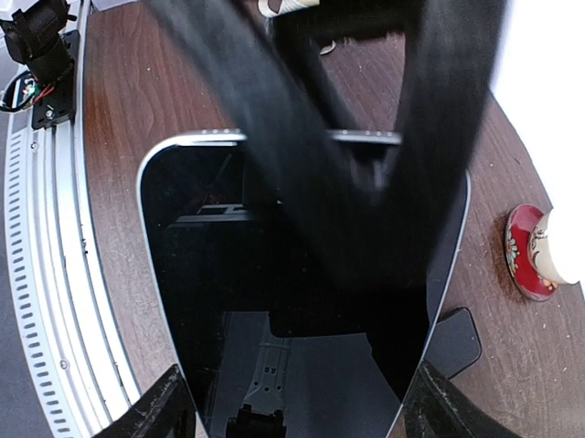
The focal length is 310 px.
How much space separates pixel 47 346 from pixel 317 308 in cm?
34.1

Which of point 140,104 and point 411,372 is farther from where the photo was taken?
point 140,104

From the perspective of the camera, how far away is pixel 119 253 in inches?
11.41

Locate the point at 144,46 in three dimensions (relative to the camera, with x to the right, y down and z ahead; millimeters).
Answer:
(-229, -258, 380)

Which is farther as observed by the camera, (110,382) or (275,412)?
(110,382)

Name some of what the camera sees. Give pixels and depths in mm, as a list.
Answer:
- red saucer (523,252): 385 mm
- dark phone (455,342): 319 mm

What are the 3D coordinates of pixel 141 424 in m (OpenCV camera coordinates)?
(-0.037, 0.049, 0.055)

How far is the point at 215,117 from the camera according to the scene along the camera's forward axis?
36.3 centimetres

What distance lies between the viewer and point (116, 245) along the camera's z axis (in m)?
0.29

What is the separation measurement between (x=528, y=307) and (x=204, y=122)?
0.53 metres

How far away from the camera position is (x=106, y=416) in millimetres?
231

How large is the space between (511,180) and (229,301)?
0.54 meters

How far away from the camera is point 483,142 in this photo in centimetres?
44.9

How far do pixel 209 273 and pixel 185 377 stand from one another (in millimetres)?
38

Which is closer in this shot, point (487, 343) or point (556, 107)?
point (487, 343)

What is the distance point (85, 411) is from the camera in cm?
22.7

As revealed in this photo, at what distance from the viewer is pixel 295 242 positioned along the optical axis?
0.06 metres

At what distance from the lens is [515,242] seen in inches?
15.25
